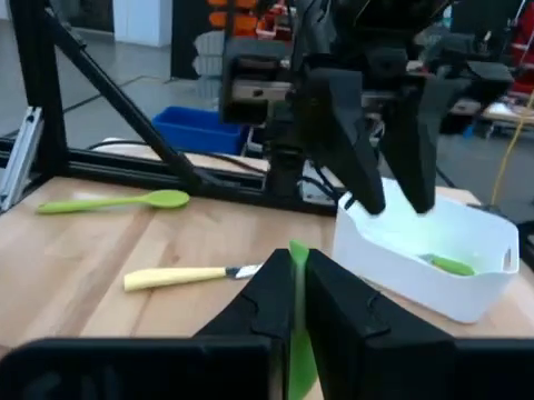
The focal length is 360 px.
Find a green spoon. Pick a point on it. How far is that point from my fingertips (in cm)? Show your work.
Where the fingertips would meet: pixel (295, 263), depth ≈ 10.9 cm
Green spoon: pixel (162, 199), depth ≈ 52.1 cm
Ahead = object depth - fingertip depth = 52.1 - 10.9 = 41.2 cm
Right of the fingertips ≈ -15.2 cm
Down from the fingertips ≈ -2.2 cm
Distance = √(ahead² + right² + down²) = √(41.2² + (-15.2)² + (-2.2)²) = 44.0 cm
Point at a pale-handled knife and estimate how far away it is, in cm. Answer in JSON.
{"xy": [148, 278], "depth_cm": 38.0}
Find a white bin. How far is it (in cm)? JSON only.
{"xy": [363, 246], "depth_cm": 41.8}
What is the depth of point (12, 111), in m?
2.83
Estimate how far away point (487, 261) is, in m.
0.46
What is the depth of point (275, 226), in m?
0.52
